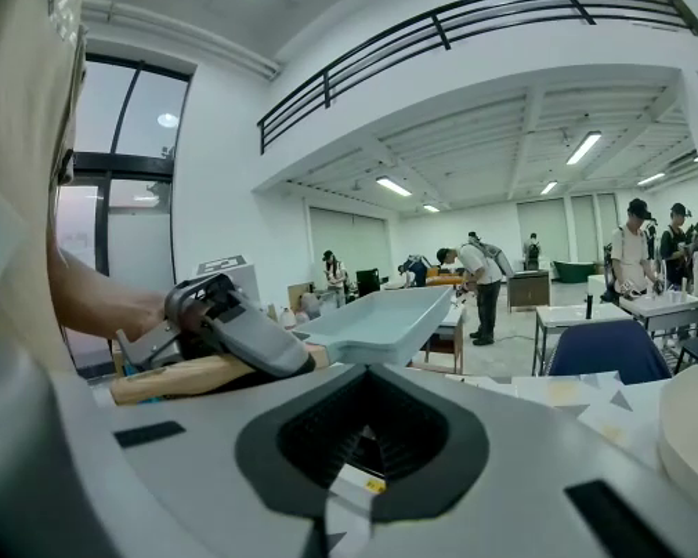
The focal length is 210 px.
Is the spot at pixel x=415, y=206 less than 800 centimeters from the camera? Yes
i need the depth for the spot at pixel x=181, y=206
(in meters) It's about 2.308 meters away.
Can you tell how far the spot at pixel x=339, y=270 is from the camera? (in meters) Approximately 3.853 meters.
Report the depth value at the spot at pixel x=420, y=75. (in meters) Close to 1.253 meters.
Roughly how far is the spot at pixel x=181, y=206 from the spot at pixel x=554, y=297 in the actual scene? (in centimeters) Just about 648.5 centimeters.
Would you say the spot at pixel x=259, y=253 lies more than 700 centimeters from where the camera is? No
